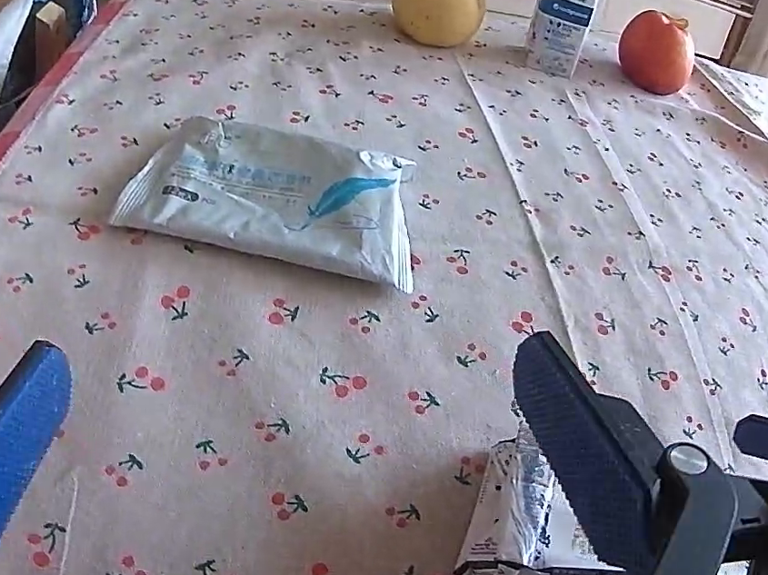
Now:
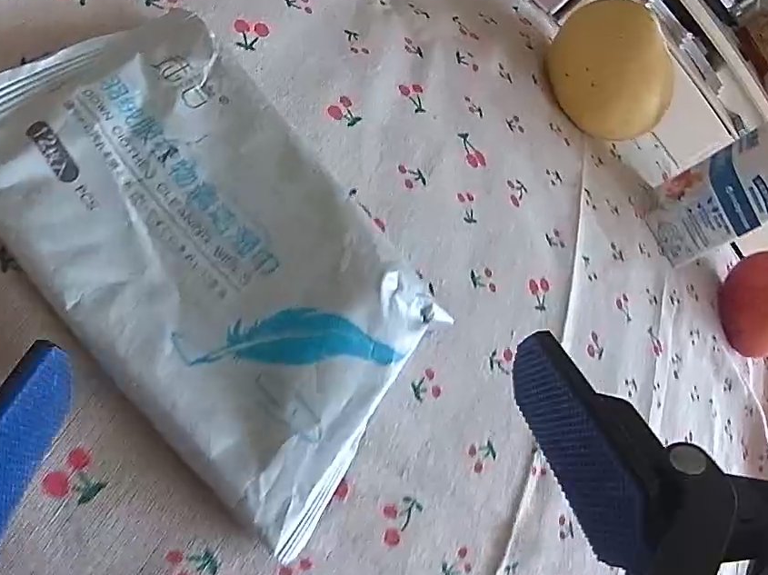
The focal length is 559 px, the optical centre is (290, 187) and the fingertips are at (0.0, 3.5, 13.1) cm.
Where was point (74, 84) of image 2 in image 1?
[167, 167]
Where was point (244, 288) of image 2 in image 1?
[302, 193]
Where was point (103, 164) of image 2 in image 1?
[206, 186]
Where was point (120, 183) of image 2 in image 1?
[218, 189]
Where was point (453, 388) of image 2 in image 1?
[445, 196]
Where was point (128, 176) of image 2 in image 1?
[220, 185]
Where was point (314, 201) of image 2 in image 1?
[308, 148]
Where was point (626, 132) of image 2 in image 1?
[471, 28]
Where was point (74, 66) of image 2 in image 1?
[160, 163]
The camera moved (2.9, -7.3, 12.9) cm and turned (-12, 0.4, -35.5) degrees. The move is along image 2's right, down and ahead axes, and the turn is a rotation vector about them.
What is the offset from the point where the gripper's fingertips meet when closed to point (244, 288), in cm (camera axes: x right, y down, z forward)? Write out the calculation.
Same point in image 1: (302, 193)
Lens distortion: small
Without the rotation = (302, 193) rotated by (12, -0.4, 35.5) degrees = (328, 87)
Disparity in y = 87 − 288 = -201 px
Pixels from centre = 87 − 187 = -100 px
Depth = (focal length × move down − pixels from centre × move ahead) / disparity = (559 × (-7.3) − (-100) × 12.9) / (-201) = (-4080.7 − (-1290)) / (-201) = -2790.7 / (-201) = 13.9 cm
Right of the camera = (x − centre x) × depth / focal length = (244 − 290) × 13.9 / 559 = -1.1 cm
Down from the camera = (y − centre y) × depth / focal length = (288 − 187) × 13.9 / 559 = 2.5 cm
From the fingertips = (right, down, depth) − fingertips = (-1.1, 2.5, 13.9) − (0.0, 3.5, 13.1) = (-1.1, -1.0, 0.8) cm
Between the fingers? maybe
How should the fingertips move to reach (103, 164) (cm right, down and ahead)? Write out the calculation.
Same point in image 1: (206, 186)
Lens distortion: small
Without the rotation = (206, 186) rotated by (12, -0.4, 35.5) degrees = (252, 23)
Disparity in x = 252 − 103 = 149 px
Pixels from centre = 252 − 290 = -38 px
Depth = (focal length × move right − pixels from centre × move ahead) / disparity = (559 × 2.9 − (-38) × 12.9) / 149 = (1621.1 − (-490.2)) / 149 = 2111.3 / 149 = 14.2 cm
Right of the camera ≈ -5.0 cm
Down from the camera ≈ -0.6 cm
From the fingertips = (right, down, depth) − fingertips = (-5.0, -0.6, 14.2) − (0.0, 3.5, 13.1) = (-5.0, -4.1, 1.1) cm
Between the fingers? no
